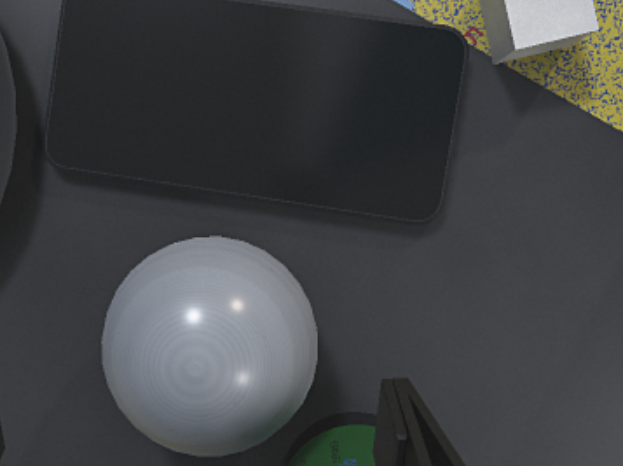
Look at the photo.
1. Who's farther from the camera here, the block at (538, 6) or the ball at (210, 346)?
the block
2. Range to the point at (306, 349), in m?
around 0.216 m
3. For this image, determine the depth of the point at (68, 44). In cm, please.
around 25.1 cm
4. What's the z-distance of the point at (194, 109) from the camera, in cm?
around 25.4 cm
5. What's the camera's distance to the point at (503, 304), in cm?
around 26.8 cm
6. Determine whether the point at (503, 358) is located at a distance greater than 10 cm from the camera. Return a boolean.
true
